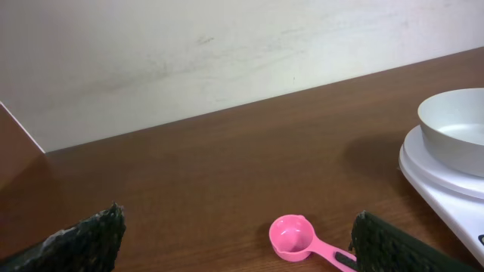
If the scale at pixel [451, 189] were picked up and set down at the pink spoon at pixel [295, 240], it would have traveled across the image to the left.
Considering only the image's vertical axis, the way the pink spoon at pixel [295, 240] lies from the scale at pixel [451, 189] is down.
